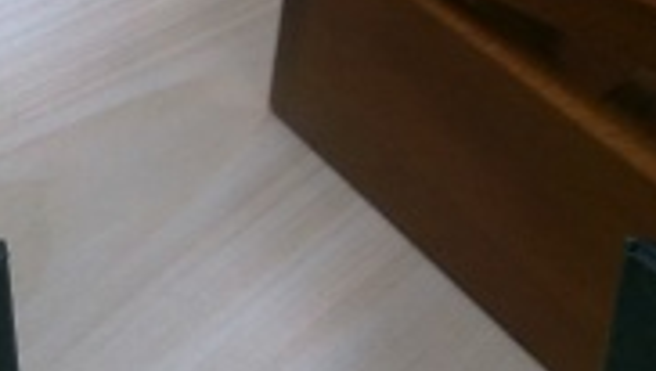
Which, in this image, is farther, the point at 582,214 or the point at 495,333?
the point at 495,333

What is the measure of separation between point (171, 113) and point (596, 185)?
0.309ft

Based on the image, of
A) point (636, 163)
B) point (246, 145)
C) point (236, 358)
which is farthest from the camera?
point (246, 145)

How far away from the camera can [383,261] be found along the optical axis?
16.2 cm

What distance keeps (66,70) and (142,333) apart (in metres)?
0.073

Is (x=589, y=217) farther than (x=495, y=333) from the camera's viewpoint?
No

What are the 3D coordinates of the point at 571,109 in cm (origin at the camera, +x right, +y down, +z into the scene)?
(3.7, -1.2, 12.8)

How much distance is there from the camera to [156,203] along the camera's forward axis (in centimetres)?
16.2

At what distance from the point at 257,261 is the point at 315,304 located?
0.049ft

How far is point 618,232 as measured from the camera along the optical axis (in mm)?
125

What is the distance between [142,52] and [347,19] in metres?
0.061

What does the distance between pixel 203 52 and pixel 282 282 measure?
0.068 metres

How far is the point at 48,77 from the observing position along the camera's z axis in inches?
7.04

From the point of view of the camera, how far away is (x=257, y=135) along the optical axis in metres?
0.179

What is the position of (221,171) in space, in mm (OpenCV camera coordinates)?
(-24, -3, 171)

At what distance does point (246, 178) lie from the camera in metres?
0.170

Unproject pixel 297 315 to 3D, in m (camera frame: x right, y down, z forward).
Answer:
(-0.006, 0.025, 0.151)

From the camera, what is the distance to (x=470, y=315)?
0.158 metres

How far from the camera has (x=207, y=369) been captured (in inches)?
5.54

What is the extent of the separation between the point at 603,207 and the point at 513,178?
0.73 inches

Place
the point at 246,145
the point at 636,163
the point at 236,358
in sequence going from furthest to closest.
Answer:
the point at 246,145
the point at 236,358
the point at 636,163

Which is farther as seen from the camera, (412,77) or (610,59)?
(412,77)

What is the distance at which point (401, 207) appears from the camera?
16.3 cm
